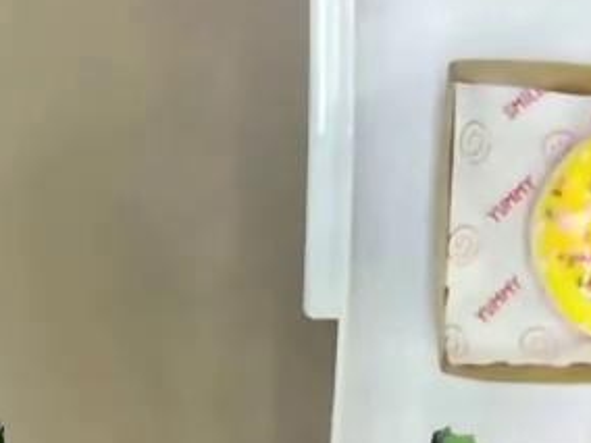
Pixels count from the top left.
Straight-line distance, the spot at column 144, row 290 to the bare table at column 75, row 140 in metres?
0.078 metres
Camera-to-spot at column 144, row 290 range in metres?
0.347 metres
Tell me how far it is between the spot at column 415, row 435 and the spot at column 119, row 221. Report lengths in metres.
0.171 metres
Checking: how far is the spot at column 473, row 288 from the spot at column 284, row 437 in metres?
0.114 metres
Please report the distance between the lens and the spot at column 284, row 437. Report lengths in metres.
0.353 metres
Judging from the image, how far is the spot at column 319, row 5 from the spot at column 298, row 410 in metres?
0.185 metres
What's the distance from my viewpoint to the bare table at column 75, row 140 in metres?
0.341 metres
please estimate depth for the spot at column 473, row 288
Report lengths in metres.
0.334 metres
